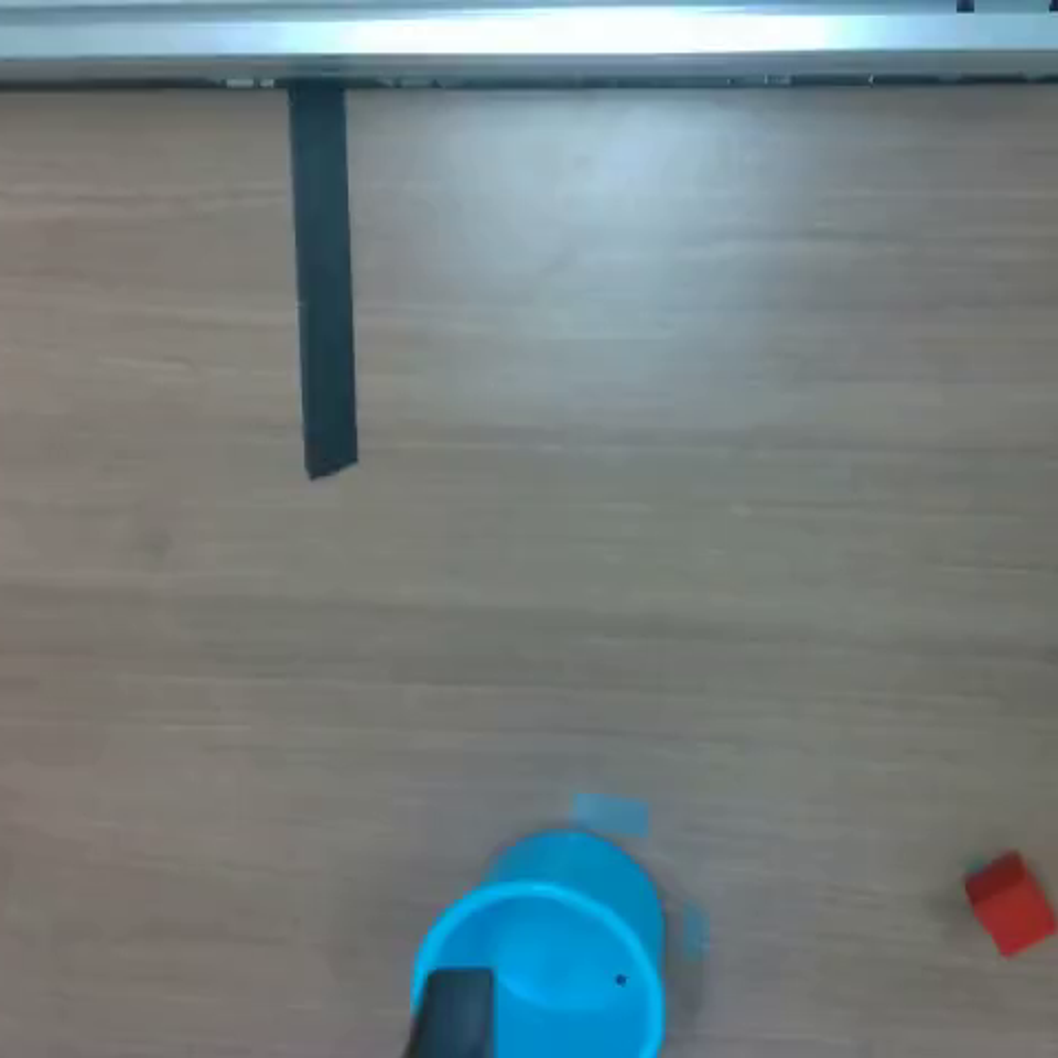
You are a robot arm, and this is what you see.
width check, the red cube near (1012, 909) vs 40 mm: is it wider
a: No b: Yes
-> a
